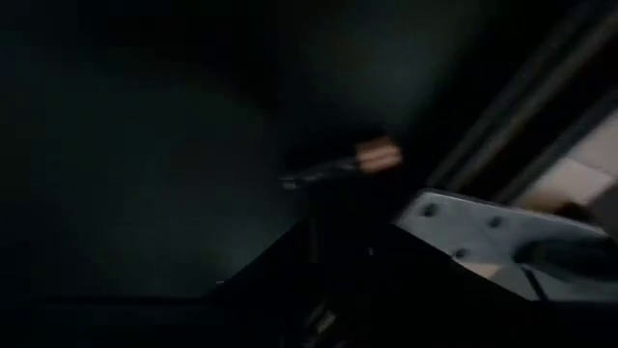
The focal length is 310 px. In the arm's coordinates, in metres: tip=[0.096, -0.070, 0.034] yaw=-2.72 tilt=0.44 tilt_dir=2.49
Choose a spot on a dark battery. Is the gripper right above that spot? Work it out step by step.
Dark battery: pixel (337, 166)
Going straight down, the gripper lands at: (314, 152)
Gap right in the image ≈ 0.009 m
Gap up in the image ≈ -0.006 m
Image right, in the arm's axes = (cos(yaw), sin(yaw)) = (cos(-2.72), sin(-2.72)) = (-0.912, -0.409)
Image up, in the arm's axes = (-sin(yaw), cos(yaw)) = (0.409, -0.912)
Move = gap right × image right + gap up × image up = 0.009 × (-0.912, -0.409) + (-0.006) × (0.409, -0.912) = (-0.011, 0.002) m
Target = tip + move = (0.096, -0.070) + (-0.011, 0.002) = (0.085, -0.068) m
Distance to move = √((-0.011)² + 0.002²) = 0.011 m
Lined up (within 0.02 m)? 0.011 < 0.02, so yes
